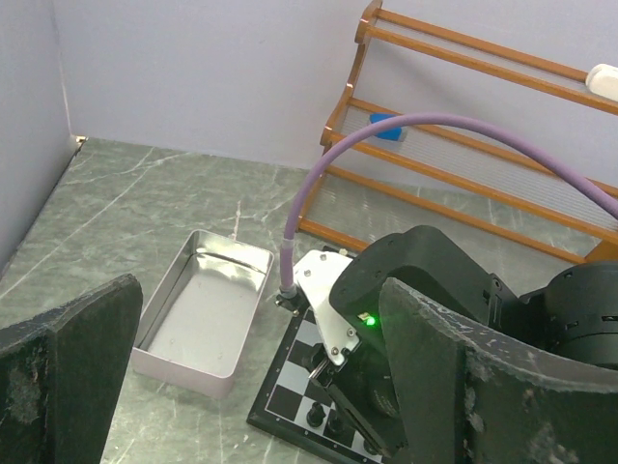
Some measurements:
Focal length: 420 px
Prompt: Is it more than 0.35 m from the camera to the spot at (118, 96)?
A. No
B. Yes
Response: B

